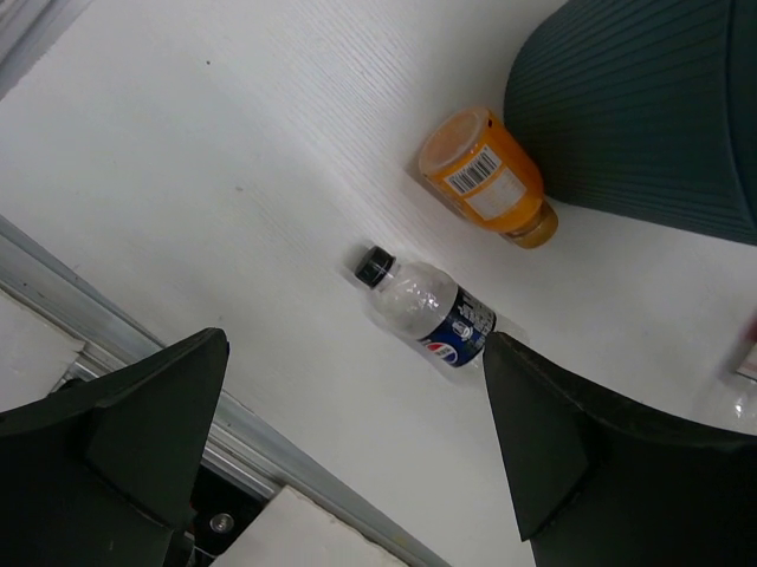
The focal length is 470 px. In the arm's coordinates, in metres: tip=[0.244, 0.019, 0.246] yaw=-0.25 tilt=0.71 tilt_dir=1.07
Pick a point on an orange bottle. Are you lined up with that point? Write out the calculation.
Orange bottle: pixel (471, 160)
Spot straight below the gripper: (304, 250)
Error right in the picture: about 0.108 m
Error up in the picture: about 0.068 m
Picture right, in the arm's axes = (cos(yaw), sin(yaw)) = (cos(-0.25), sin(-0.25)) = (0.969, -0.247)
Picture up, in the arm's axes = (-sin(yaw), cos(yaw)) = (0.247, 0.969)
Move = error right * picture right + error up * picture up = 0.108 * (0.969, -0.247) + 0.068 * (0.247, 0.969) = (0.121, 0.039) m
Goal = tip + move = (0.244, 0.019) + (0.121, 0.039) = (0.365, 0.058) m
Length of the move = sqrt(0.121^2 + 0.039^2) = 0.127 m
Lined up (within 0.02 m)? 0.127 >= 0.02, so no
